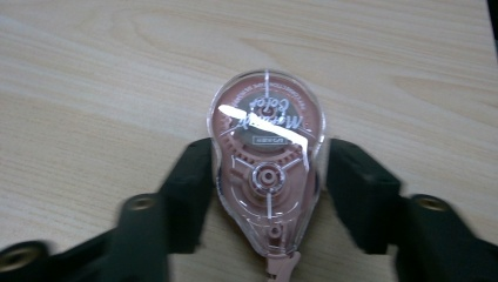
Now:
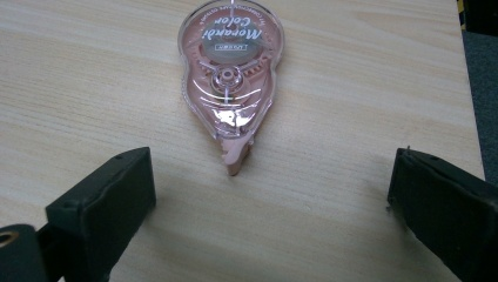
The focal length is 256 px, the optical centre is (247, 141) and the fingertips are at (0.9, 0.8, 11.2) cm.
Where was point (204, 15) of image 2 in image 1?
[237, 95]
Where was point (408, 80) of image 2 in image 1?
[454, 166]
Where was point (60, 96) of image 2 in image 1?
[79, 184]
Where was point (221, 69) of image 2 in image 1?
[261, 170]
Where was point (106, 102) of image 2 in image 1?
[130, 192]
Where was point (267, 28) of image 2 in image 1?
[307, 113]
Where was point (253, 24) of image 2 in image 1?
[292, 108]
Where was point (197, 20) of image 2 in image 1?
[230, 100]
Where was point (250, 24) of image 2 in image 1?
[289, 108]
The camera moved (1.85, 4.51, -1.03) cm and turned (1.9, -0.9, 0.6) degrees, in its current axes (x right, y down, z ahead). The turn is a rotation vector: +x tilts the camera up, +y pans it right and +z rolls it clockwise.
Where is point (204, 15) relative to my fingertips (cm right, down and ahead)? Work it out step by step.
Same point in image 1: (237, 95)
Lens distortion: small
With the camera's turn undone = (237, 95) rotated by (-1.9, 0.9, -0.6) degrees = (241, 104)
Parallax in y = 104 - 15 = 89 px
Pixels from centre = 104 - 141 = -37 px
Depth = (focal length * move down - pixels from centre * move ahead) / parallax = (256 * 4.51 - (-37) * (-1.03)) / 89 = (1154.56 - 38.11) / 89 = 1116.45 / 89 = 12.5 cm
Right of the camera = (x - centre x) * depth / focal length = (204 - 247) * 12.5 / 256 = -2.1 cm
Down from the camera = (y - centre y) * depth / focal length = (15 - 141) * 12.5 / 256 = -6.2 cm
Offset = (right, down, depth) - fingertips = (-2.1, -6.2, 12.5) - (0.9, 0.8, 11.2) = (-3.0, -7.0, 1.3) cm
If I closed now, would that point be between the fingertips? no
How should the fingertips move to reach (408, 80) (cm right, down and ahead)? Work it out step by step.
Same point in image 1: (454, 166)
Lens distortion: small
With the camera's turn undone = (454, 166) rotated by (-1.9, 0.9, -0.6) degrees = (462, 173)
Parallax in y = 173 - 80 = 93 px
Pixels from centre = 173 - 141 = 32 px
Depth = (focal length * move down - pixels from centre * move ahead) / parallax = (256 * 4.51 - 32 * (-1.03)) / 93 = (1154.56 - (-32.96)) / 93 = 1187.52 / 93 = 12.8 cm
Right of the camera = (x - centre x) * depth / focal length = (408 - 247) * 12.8 / 256 = 8.1 cm
Down from the camera = (y - centre y) * depth / focal length = (80 - 141) * 12.8 / 256 = -3.1 cm
Offset = (right, down, depth) - fingertips = (8.1, -3.1, 12.8) - (0.9, 0.8, 11.2) = (7.2, -3.9, 1.6) cm
If I closed now, would that point be between the fingertips? no
